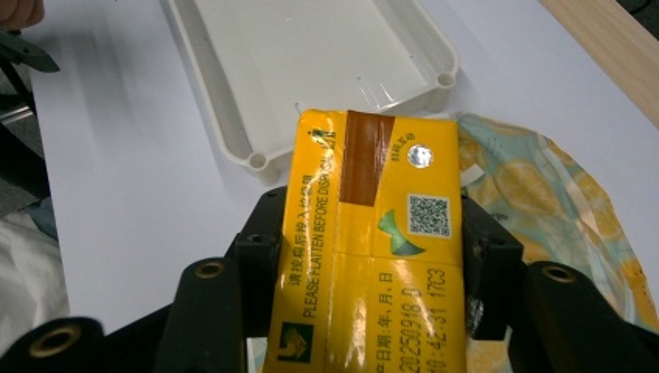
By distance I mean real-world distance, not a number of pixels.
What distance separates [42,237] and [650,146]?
60.5cm

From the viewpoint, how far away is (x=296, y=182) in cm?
8.1

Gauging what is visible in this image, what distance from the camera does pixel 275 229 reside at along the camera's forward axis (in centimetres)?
7.7

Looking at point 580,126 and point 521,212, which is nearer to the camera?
point 521,212

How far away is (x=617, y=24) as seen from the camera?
330 mm

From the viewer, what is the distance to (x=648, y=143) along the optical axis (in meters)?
0.274

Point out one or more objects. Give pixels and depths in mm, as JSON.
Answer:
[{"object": "yellow carton", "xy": [373, 257], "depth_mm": 75}]

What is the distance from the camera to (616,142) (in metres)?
0.276

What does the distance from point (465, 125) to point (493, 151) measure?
27mm

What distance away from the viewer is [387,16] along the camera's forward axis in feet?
1.110

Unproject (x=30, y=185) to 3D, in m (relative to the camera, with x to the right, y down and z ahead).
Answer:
(-0.490, -0.001, 0.550)

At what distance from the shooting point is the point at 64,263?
0.282 m

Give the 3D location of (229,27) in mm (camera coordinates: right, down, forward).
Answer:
(-105, -167, 354)

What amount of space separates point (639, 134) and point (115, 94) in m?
0.478

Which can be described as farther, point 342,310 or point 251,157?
point 251,157

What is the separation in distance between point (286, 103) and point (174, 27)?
6.49 inches

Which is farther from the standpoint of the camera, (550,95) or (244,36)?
(244,36)

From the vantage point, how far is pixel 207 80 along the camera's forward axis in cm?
29.5
